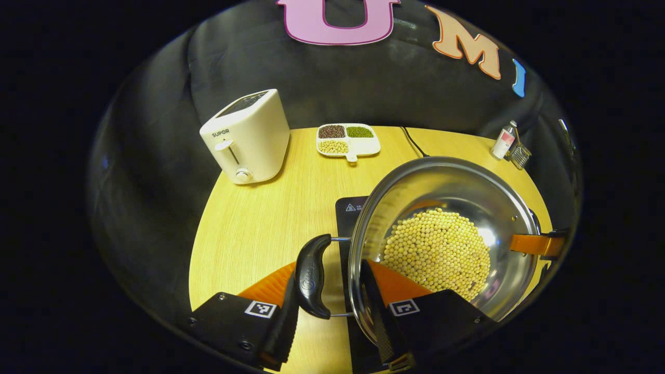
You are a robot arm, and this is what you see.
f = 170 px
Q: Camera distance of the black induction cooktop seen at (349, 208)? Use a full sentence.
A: From where the picture was taken, the black induction cooktop seen at (349, 208) is about 239 mm away.
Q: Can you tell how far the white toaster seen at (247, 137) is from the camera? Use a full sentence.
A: In this image, the depth of the white toaster seen at (247, 137) is roughly 220 mm.
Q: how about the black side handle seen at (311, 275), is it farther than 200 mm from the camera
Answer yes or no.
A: no
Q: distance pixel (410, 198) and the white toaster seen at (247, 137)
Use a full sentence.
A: A straight line from pixel (410, 198) to the white toaster seen at (247, 137) would be 248 mm long.
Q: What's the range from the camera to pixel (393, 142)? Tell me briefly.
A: Pixel (393, 142) appears at a camera distance of 408 mm.
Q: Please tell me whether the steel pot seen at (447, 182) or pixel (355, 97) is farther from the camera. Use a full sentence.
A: In terms of distance to the camera, between the steel pot seen at (447, 182) and pixel (355, 97) the larger belongs to pixel (355, 97).
